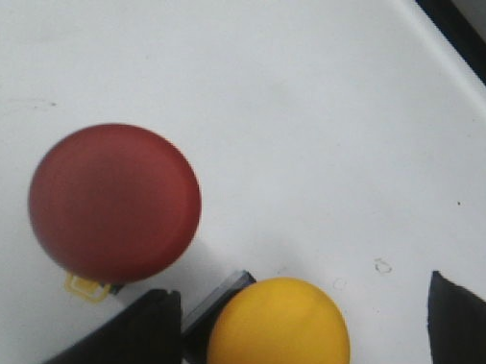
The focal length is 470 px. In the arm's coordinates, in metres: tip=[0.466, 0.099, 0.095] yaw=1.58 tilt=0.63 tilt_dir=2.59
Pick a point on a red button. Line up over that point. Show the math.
Red button: pixel (114, 199)
Where the gripper would land: (291, 342)
Offset right in the image ~ -0.046 m
Offset up in the image ~ 0.033 m
Image right, in the arm's axes = (cos(yaw), sin(yaw)) = (cos(1.58), sin(1.58)) = (-0.009, 1.000)
Image up, in the arm's axes = (-sin(yaw), cos(yaw)) = (-1.000, -0.009)
Move = offset right * image right + offset up * image up = -0.046 * (-0.009, 1.000) + 0.033 * (-1.000, -0.009) = (-0.033, -0.046) m
Goal = tip + move = (0.466, 0.099) + (-0.033, -0.046) = (0.433, 0.053) m
Length of the move = sqrt((-0.033)**2 + (-0.046)**2) = 0.057 m
Already lined up (within 0.02 m)? 0.057 >= 0.02, so no
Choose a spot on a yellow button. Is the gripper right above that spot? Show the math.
Yellow button: pixel (279, 351)
Where the gripper would land: (291, 342)
Offset right in the image ~ -0.004 m
Offset up in the image ~ -0.002 m
Image right, in the arm's axes = (cos(yaw), sin(yaw)) = (cos(1.58), sin(1.58)) = (-0.009, 1.000)
Image up, in the arm's axes = (-sin(yaw), cos(yaw)) = (-1.000, -0.009)
Move = offset right * image right + offset up * image up = -0.004 * (-0.009, 1.000) + (-0.002) * (-1.000, -0.009) = (0.002, -0.004) m
Goal = tip + move = (0.466, 0.099) + (0.002, -0.004) = (0.468, 0.095) m
Length of the move = sqrt(0.002**2 + (-0.004)**2) = 0.004 m
Lined up (within 0.02 m)? 0.004 < 0.02, so yes
